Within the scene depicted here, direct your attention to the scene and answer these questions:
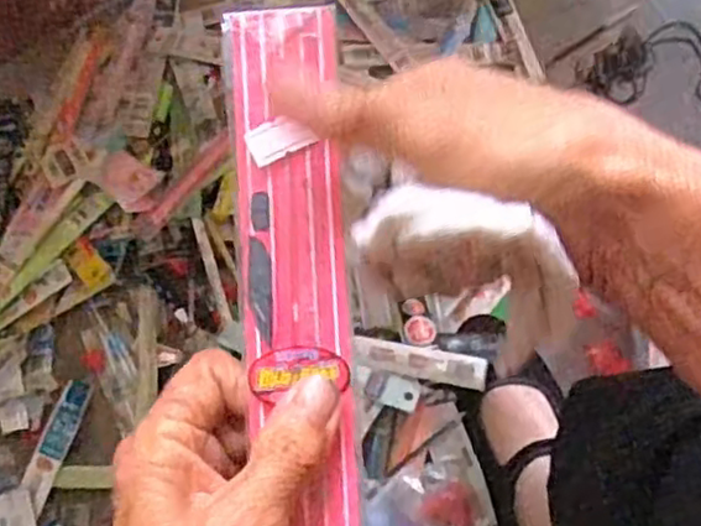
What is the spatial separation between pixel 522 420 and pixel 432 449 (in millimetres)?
83

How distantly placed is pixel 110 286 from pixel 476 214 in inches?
22.77

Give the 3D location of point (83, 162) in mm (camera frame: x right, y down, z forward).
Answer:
(-255, -95, 764)

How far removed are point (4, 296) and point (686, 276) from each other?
63.6 centimetres

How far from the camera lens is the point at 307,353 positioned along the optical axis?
0.26 meters

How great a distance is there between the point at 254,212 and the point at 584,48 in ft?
2.23

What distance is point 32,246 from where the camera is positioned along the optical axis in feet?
2.39

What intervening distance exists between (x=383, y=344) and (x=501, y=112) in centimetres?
47.8

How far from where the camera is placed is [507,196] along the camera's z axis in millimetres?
228

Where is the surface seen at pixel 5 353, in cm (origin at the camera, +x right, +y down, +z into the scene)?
(-31.6, 8.3, 72.5)

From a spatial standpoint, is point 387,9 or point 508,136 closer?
point 508,136

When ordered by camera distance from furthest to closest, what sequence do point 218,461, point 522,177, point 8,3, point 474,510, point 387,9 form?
point 387,9 → point 8,3 → point 474,510 → point 218,461 → point 522,177

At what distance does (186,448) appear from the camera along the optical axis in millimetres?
247

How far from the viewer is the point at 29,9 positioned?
0.81 metres

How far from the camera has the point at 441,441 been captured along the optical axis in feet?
2.30

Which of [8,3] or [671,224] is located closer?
[671,224]

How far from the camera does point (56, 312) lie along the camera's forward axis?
2.400 feet

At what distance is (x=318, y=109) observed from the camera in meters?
0.24

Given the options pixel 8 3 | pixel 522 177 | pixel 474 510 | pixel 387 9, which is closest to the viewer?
pixel 522 177

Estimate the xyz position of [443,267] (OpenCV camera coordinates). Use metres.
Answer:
(0.030, 0.002, 0.265)

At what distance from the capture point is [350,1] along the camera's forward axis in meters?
0.87

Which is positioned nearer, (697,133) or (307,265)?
(307,265)

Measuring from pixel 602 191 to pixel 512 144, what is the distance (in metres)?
0.03
